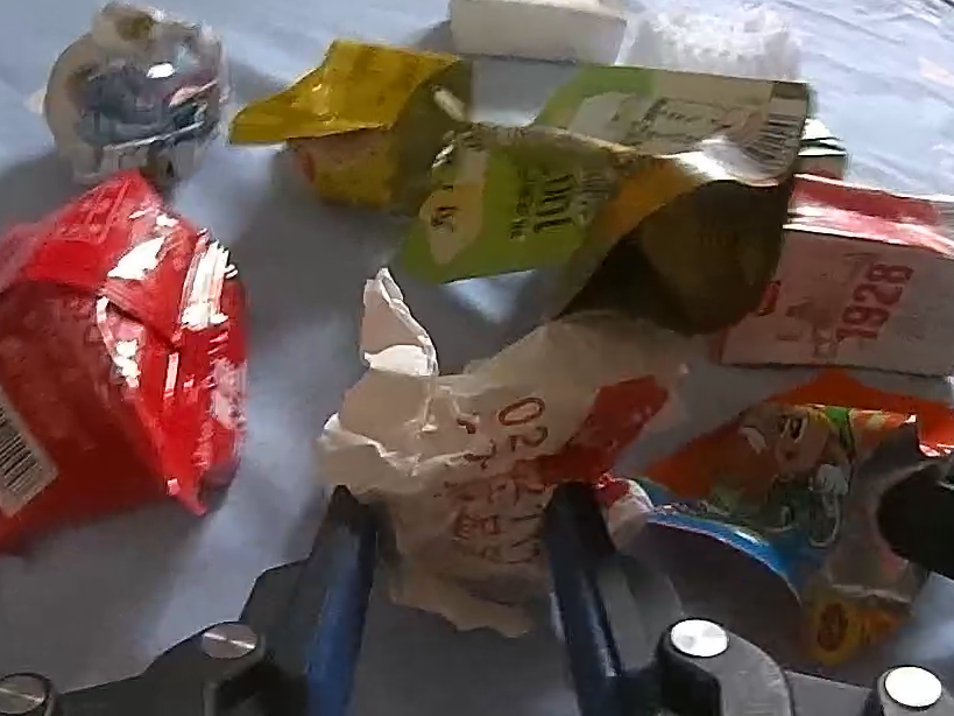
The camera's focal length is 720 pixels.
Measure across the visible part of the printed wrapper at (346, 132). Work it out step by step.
True span ≈ 5.1 cm
Edges: (337, 200), (360, 43)
Span in pixels = √((360 - 337)² + (200 - 43)²) = 159 px
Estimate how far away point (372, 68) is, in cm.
21.1
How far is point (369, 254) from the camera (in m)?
0.220
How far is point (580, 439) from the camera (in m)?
0.118
